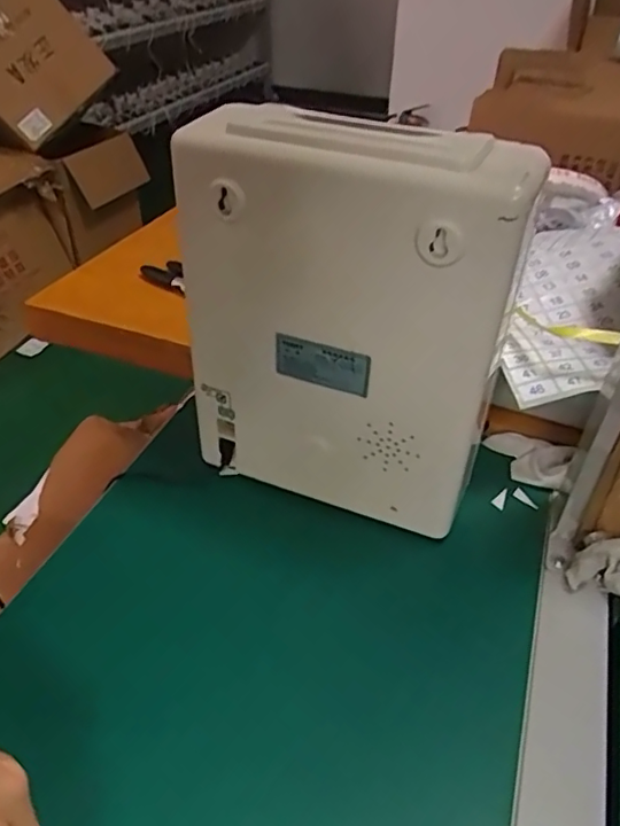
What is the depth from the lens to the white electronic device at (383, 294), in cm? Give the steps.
Edges: (369, 121), (369, 519)
Physical span across the view ≈ 24.3 cm
Span in the image = 519 − 121 = 398 px
Focal length ≈ 640 px
Distance from the camera = focal length × physical span / span in the image = 640 × 24.3 / 398 = 39.1 cm
